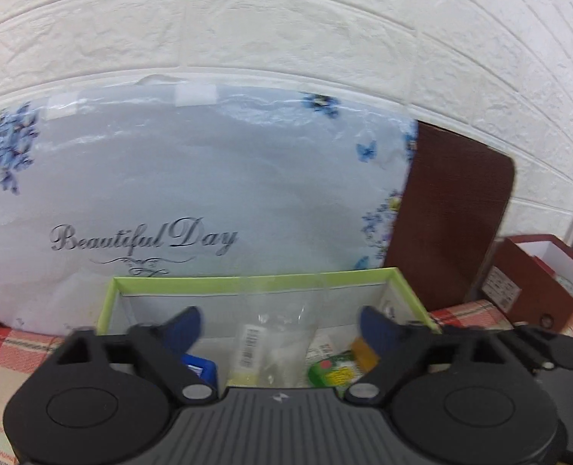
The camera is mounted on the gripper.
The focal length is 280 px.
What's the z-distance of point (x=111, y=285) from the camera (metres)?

0.210 metres.

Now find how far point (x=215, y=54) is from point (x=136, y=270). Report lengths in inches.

7.6 inches.

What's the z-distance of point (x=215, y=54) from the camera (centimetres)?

18.0 centimetres.

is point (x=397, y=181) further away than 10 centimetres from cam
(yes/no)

Yes.

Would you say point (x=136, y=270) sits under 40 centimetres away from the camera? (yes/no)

Yes.

